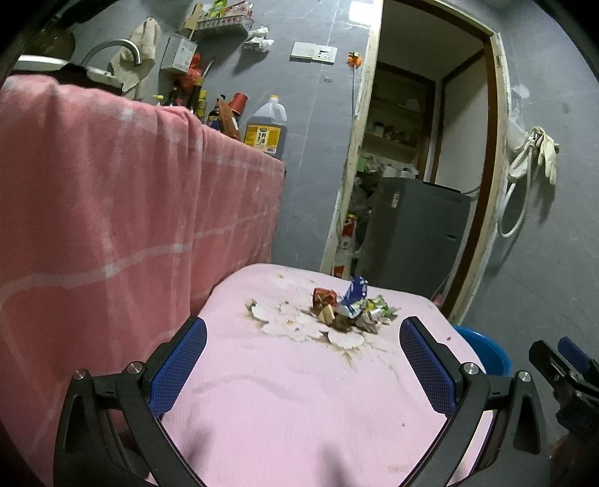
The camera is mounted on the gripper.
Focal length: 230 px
When you look at this photo, can you tell me which of the two, the spot at (473,227) or the spot at (397,320), is positioned farther away from the camera that took it?
Answer: the spot at (473,227)
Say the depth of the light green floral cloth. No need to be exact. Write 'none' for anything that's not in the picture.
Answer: none
Where in the image do you see a large oil jug, and how far from the camera (in metres)? Write 'none' for anything that's not in the picture.
Answer: (267,129), 0.68 m
